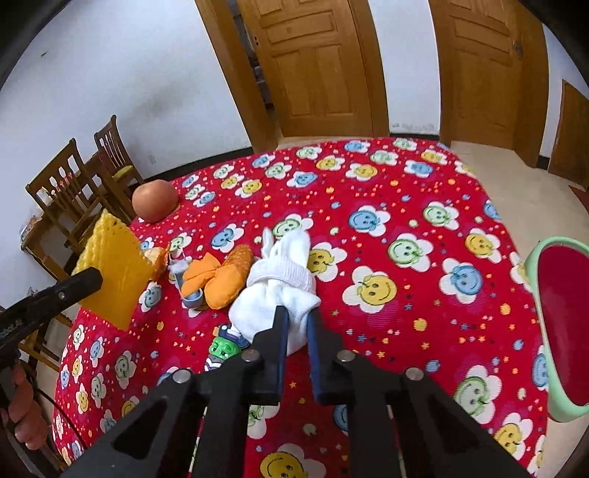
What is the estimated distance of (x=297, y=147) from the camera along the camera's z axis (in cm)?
32.8

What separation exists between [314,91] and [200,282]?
5.550 ft

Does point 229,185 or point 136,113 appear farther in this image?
point 136,113

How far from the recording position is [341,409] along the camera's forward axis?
0.108 metres

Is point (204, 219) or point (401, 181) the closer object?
point (401, 181)

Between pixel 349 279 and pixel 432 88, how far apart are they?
145.4 cm

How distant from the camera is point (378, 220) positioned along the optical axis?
0.638ft

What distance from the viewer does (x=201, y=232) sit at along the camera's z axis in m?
0.250

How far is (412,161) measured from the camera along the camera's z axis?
0.801ft

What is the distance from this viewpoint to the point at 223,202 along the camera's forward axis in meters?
0.280

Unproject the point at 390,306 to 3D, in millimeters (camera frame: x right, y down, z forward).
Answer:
(65, 34, 141)

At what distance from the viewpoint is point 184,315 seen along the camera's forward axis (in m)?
0.179

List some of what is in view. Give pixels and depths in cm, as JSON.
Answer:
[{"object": "green toy wrapper", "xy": [222, 347], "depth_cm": 13.6}, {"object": "small grey cap", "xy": [194, 298], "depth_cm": 17.0}, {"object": "red smiley tablecloth", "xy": [405, 228], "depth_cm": 18.0}, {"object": "white sock", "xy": [280, 282], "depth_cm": 13.4}, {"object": "orange sock", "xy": [221, 274], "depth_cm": 16.7}]

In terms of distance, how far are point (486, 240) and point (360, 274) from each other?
0.409ft

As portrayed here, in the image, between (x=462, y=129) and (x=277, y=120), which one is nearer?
(x=462, y=129)

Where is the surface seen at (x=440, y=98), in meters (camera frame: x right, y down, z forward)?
(0.878, -0.952, 0.902)

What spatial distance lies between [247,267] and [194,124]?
1.777 m

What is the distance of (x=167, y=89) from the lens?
1.151 meters
